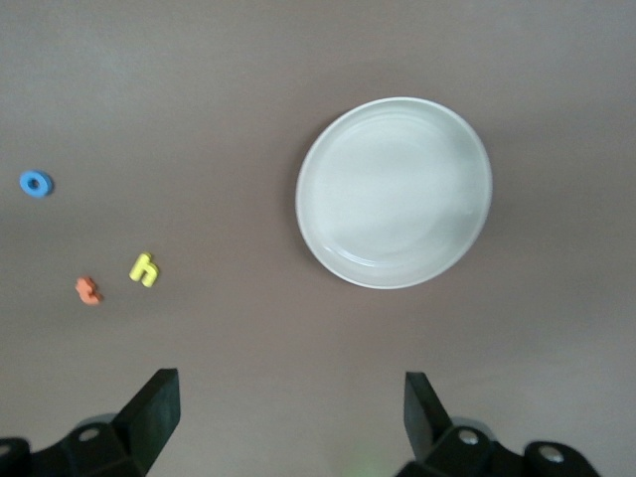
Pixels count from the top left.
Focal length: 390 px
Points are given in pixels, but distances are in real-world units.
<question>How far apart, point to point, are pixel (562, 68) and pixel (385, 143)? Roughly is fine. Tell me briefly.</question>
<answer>I get 19 cm.</answer>
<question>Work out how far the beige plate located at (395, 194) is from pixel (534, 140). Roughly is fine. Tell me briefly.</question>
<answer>Roughly 16 cm.</answer>
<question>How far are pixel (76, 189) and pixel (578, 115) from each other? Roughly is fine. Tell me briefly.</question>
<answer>Best guess: 52 cm.</answer>
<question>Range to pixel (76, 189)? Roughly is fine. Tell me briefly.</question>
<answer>Around 39 cm.</answer>
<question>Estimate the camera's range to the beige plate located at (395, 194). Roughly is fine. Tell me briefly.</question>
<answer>Estimated at 41 cm.</answer>
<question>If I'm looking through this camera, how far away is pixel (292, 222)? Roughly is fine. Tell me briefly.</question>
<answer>Close to 41 cm.</answer>
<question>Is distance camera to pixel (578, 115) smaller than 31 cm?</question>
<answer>nope</answer>
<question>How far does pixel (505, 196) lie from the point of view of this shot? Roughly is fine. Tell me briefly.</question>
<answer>The camera is 42 cm from pixel (505, 196).</answer>
